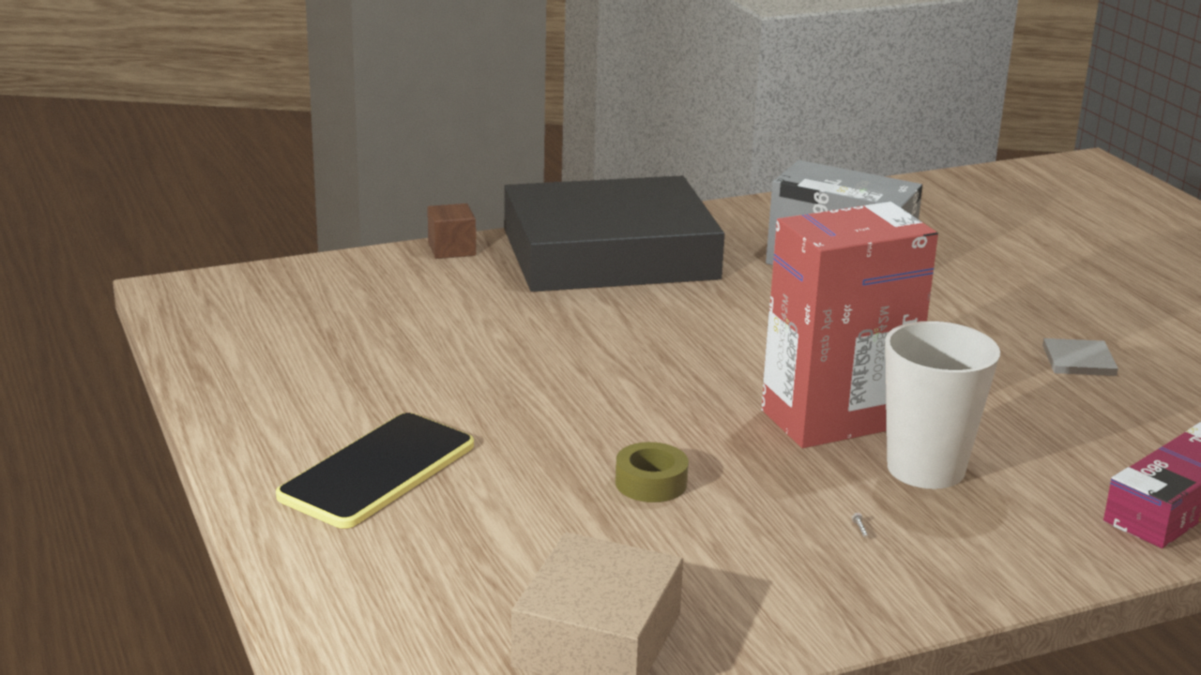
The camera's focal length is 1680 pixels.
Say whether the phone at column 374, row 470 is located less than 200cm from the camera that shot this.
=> yep
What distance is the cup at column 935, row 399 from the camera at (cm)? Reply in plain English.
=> Looks like 114cm.
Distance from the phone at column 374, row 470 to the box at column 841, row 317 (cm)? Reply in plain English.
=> Looks like 34cm.
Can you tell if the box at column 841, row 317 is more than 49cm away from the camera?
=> yep
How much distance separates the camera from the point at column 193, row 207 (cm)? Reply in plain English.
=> Roughly 369cm.
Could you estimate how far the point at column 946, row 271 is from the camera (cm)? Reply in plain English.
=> The camera is 152cm from the point at column 946, row 271.
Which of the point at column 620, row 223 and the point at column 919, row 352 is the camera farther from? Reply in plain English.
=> The point at column 620, row 223 is the farther one.
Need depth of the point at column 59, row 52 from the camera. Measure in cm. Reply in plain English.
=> Roughly 427cm from the viewpoint.
